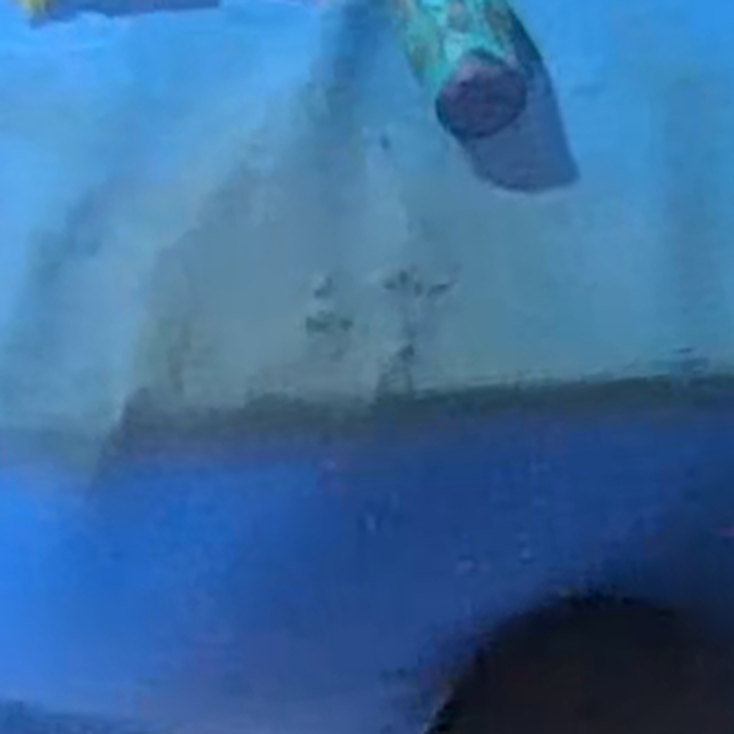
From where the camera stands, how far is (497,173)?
1.566ft

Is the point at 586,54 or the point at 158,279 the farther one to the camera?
the point at 586,54

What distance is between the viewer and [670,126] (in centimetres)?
49.1

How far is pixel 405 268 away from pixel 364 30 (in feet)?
0.279

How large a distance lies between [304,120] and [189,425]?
0.326ft

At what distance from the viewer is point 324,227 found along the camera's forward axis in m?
0.464

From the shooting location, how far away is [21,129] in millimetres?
484

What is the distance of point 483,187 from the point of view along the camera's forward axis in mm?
474

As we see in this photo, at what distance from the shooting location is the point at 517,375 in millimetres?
448

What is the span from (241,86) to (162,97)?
22mm

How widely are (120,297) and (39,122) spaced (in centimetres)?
6.5

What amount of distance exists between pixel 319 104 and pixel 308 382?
0.092 meters

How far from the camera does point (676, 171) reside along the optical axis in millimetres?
482

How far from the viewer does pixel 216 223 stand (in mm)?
466

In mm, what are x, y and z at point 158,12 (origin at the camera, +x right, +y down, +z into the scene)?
(-61, -103, 511)

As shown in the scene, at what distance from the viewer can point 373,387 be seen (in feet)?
1.443

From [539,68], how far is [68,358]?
0.534 feet

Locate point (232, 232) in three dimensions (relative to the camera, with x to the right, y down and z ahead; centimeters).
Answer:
(-3.6, -3.6, 46.4)

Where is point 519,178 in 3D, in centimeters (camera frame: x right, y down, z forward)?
(4.2, -5.2, 47.6)
